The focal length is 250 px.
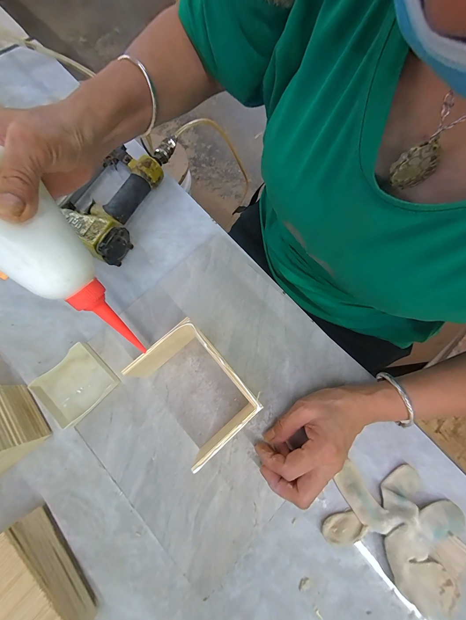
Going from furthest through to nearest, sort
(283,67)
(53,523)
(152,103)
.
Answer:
(53,523), (152,103), (283,67)

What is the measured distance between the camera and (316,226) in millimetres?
242

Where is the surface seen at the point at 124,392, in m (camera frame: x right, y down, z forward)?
(-0.134, 0.103, 0.305)

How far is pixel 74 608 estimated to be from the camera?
225 mm

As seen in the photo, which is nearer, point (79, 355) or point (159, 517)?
point (159, 517)

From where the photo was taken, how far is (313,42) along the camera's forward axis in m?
0.18

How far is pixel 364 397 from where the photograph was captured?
257 millimetres

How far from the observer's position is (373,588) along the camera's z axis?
0.26m

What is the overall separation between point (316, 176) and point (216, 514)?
0.36 metres

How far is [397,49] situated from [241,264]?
0.24 meters

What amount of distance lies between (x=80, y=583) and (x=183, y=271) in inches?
14.15

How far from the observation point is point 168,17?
25.0cm

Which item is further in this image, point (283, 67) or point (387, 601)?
point (387, 601)

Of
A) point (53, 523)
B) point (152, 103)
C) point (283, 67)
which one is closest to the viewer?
point (283, 67)

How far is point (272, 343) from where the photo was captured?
32.6cm

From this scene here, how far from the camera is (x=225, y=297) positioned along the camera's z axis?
0.34 metres

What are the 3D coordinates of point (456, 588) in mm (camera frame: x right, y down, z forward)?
(225, 281, 248)

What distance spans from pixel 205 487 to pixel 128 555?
0.349ft

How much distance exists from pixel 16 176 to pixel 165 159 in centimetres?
29.5

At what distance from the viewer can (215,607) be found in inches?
10.01

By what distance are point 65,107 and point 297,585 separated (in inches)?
19.42

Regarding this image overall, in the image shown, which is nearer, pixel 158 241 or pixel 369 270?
pixel 369 270

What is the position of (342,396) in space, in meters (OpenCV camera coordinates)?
(0.115, 0.091, 0.259)
